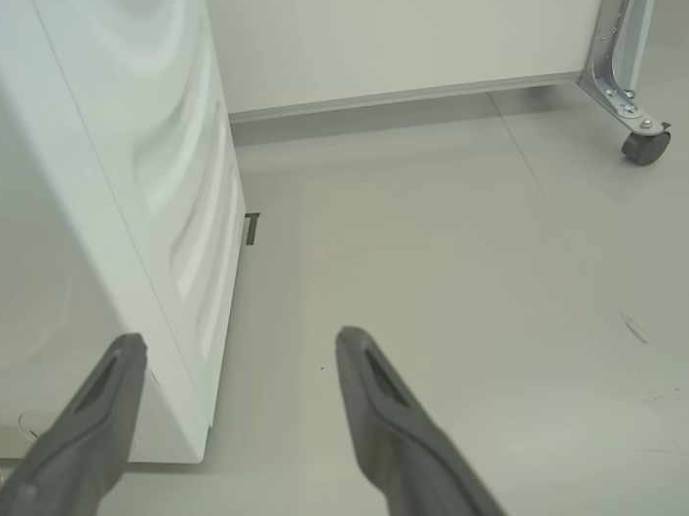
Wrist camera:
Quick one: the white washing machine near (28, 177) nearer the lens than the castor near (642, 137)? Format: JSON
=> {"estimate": true}
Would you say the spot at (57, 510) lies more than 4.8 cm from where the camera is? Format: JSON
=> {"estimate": true}
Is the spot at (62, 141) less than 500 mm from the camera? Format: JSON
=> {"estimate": true}
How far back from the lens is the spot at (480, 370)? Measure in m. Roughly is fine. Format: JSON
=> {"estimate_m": 0.57}
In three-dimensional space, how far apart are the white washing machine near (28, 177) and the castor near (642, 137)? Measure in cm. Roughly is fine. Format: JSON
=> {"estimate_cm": 85}
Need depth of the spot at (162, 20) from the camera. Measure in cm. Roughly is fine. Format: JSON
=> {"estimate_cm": 39}
